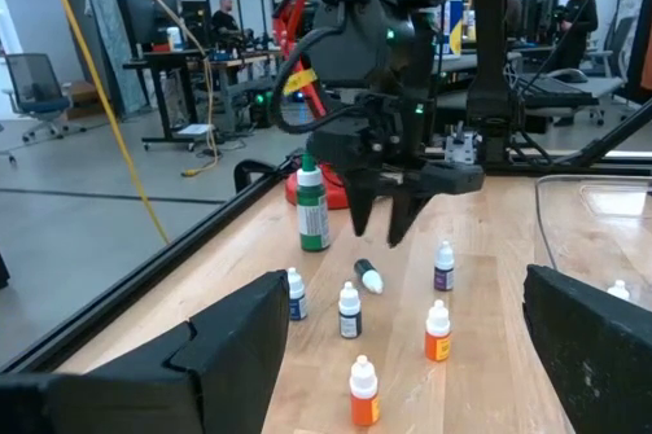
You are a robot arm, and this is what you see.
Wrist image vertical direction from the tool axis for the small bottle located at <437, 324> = down
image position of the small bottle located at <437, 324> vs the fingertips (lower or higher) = lower
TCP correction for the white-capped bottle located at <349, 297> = 24 mm to the left / 130 mm down
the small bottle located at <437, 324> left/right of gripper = right
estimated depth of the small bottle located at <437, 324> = 309 mm
